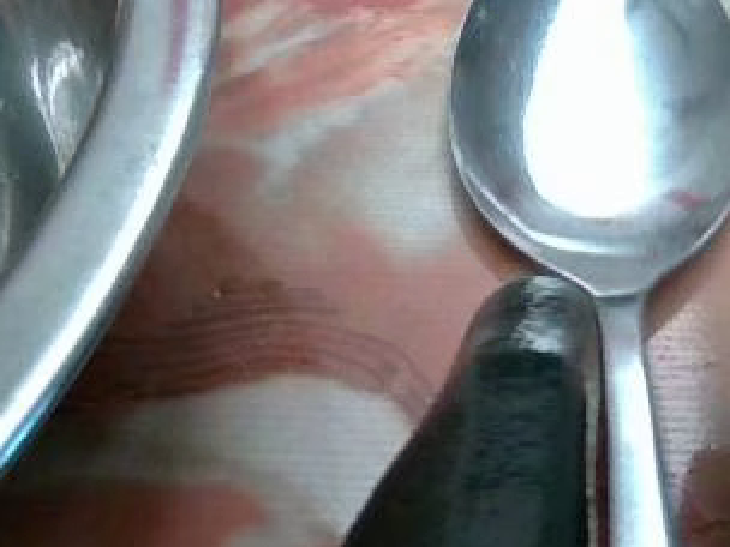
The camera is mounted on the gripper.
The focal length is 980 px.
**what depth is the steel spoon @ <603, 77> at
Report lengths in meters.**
Approximately 0.140 meters

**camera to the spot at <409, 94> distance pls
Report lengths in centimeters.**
Approximately 14.7 centimeters

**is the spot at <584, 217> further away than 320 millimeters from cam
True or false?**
False

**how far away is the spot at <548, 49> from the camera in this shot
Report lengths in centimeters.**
Approximately 14.4 centimeters

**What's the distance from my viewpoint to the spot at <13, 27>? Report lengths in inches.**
Approximately 5.2 inches

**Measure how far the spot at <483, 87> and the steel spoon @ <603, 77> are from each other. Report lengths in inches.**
Approximately 0.7 inches

